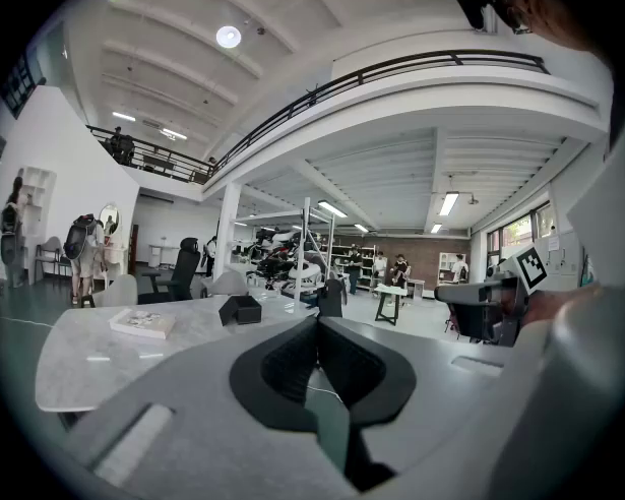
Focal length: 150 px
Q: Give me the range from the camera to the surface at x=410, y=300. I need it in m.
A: 5.01 meters
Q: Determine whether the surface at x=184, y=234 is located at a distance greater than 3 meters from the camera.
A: yes
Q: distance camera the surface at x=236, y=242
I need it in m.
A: 2.64 meters
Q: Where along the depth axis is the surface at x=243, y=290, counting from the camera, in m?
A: 1.69 meters
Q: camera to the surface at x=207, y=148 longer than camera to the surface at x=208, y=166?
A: yes
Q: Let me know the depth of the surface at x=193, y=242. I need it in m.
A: 1.54 meters
